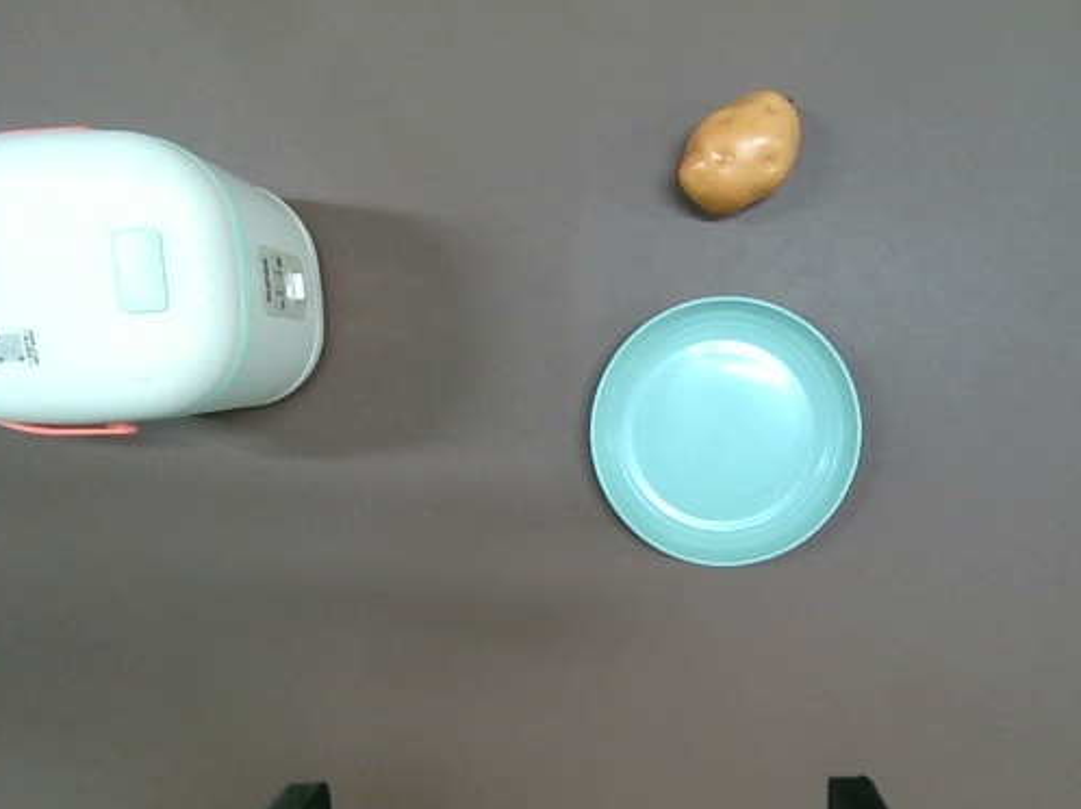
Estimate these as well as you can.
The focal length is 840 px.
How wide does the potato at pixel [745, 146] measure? approximately 6.4cm
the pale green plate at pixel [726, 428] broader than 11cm yes
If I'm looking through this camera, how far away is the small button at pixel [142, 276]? approximately 45.6cm
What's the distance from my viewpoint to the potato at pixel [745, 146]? approximately 55.9cm
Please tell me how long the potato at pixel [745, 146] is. approximately 9.0cm
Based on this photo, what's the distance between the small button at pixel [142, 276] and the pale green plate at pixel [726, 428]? approximately 38.7cm
